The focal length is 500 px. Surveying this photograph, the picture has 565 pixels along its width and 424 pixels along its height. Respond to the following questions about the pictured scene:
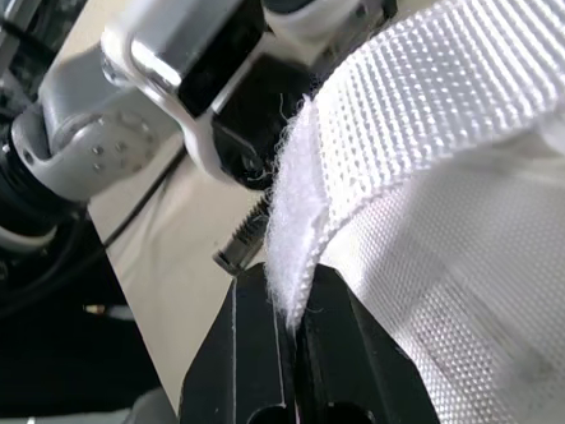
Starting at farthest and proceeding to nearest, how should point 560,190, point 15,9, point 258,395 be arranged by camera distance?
point 15,9 → point 560,190 → point 258,395

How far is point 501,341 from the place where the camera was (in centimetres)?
12.6

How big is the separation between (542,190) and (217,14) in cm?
10.4

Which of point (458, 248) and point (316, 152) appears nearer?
point (316, 152)

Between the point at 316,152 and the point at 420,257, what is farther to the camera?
the point at 420,257

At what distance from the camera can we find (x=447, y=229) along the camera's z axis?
145mm

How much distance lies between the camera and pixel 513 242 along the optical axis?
0.137 metres

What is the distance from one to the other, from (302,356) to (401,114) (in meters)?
0.037

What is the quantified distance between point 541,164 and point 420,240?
39mm

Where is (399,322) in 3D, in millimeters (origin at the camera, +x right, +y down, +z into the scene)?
(32, 30, 136)

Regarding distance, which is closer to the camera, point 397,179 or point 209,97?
point 397,179

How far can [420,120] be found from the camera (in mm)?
70

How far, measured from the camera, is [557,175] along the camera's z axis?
140 millimetres

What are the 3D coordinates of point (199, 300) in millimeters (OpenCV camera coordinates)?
(-46, 49, 271)

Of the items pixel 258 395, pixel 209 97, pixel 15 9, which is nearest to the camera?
pixel 258 395

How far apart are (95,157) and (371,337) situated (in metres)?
0.201

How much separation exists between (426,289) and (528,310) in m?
0.025

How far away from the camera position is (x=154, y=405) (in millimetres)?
406

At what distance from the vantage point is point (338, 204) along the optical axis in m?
0.069

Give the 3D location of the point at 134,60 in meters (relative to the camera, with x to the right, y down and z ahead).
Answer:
(-0.045, -0.046, 0.153)

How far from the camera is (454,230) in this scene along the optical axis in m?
0.145

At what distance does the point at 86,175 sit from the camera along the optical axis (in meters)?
0.245

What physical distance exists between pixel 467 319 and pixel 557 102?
0.077 metres
